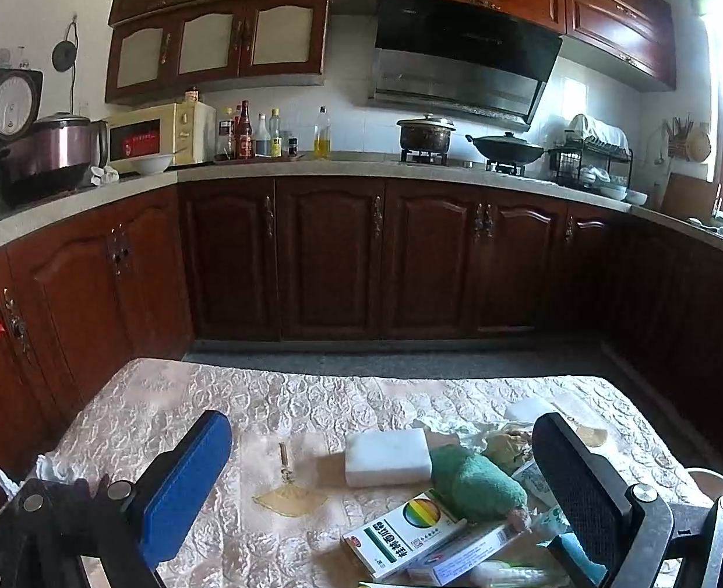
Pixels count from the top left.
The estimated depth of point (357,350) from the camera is 1.51 m.
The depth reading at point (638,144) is 1.72 m.
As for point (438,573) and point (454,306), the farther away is point (454,306).
